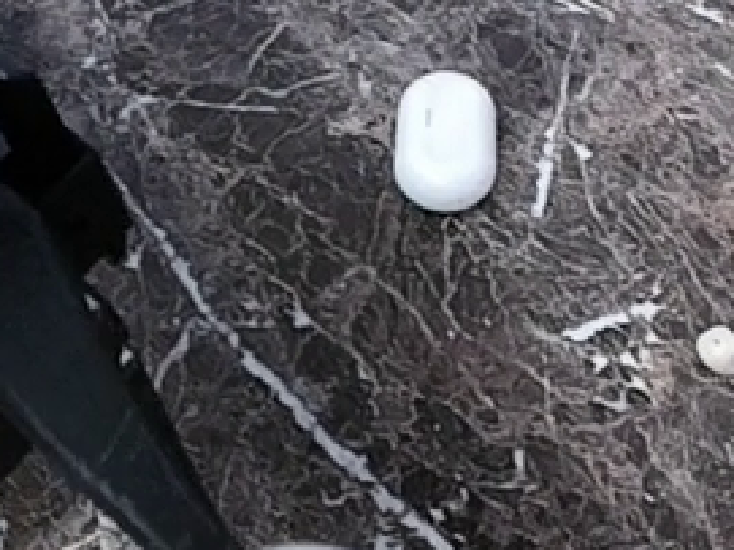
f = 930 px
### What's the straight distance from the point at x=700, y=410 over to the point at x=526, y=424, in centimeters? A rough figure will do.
Straight line: 6 cm.

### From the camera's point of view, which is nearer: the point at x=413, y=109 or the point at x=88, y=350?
Pretty sure it's the point at x=88, y=350.

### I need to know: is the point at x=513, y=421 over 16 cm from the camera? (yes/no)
Yes

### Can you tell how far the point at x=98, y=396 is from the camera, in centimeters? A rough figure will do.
The point at x=98, y=396 sits about 12 cm away.

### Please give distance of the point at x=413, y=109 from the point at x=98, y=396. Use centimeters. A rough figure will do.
Close to 27 cm.

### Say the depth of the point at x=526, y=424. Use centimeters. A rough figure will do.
That's 31 cm.

